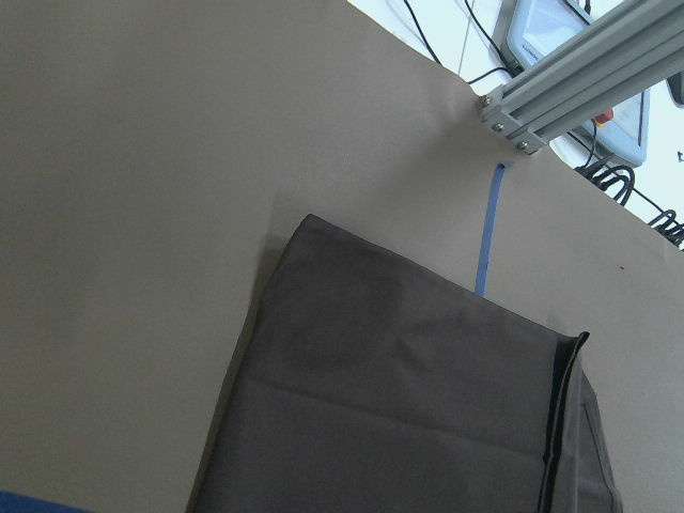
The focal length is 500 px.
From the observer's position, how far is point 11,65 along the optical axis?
0.880ft

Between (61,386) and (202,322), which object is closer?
(61,386)

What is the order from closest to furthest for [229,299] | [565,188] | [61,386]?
[61,386] < [229,299] < [565,188]

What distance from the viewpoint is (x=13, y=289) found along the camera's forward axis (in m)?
0.242

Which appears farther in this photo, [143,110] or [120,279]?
[143,110]

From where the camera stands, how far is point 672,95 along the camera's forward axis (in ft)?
3.161

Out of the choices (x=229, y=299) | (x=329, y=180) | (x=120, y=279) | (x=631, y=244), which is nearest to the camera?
(x=120, y=279)

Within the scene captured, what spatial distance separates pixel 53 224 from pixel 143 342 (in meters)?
0.077

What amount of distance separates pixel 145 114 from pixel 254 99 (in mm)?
76

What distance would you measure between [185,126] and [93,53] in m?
0.065

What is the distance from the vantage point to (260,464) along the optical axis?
27.6 centimetres

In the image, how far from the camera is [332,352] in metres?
0.319

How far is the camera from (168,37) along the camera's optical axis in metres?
0.321

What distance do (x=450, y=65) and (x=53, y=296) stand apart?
549 millimetres

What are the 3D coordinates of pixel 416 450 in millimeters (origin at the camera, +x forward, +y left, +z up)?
(332, -49, -128)

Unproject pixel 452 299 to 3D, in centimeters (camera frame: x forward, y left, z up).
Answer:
(38.6, -8.5, -3.1)

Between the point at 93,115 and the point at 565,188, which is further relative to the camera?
the point at 565,188

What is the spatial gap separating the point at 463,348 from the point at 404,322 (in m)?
0.057

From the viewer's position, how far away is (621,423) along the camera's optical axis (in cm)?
45.4

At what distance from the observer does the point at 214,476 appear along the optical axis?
26.3cm

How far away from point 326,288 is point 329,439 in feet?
0.311

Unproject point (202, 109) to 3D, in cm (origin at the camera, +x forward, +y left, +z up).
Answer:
(32.1, 9.0, 9.7)

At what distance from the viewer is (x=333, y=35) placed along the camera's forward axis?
1.305ft
